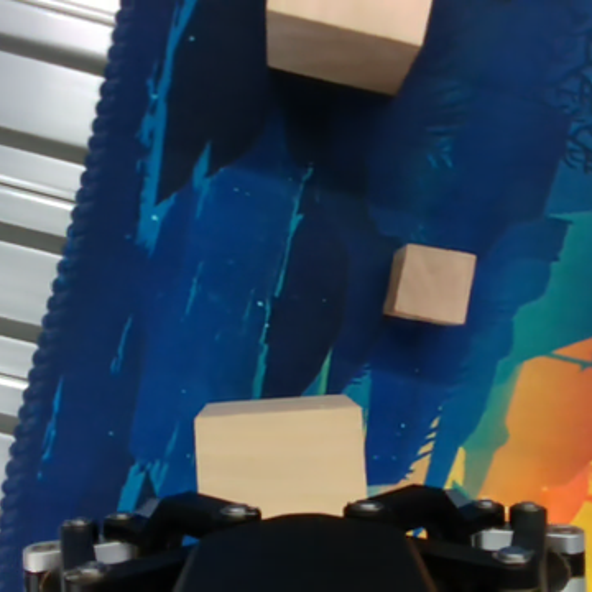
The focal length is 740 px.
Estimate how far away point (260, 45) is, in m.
0.33
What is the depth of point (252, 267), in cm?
32.8
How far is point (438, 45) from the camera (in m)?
0.34
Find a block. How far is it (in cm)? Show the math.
Location: (280, 462)
Endpoints: (196, 460), (362, 453)
Span in the image = √((362 − 196)² + (460 − 453)²) = 166 px
Real span ≈ 6.0 cm
Depth = focal length × real span ÷ span in the image = 740 × 6.0 ÷ 166 = 26.7 cm
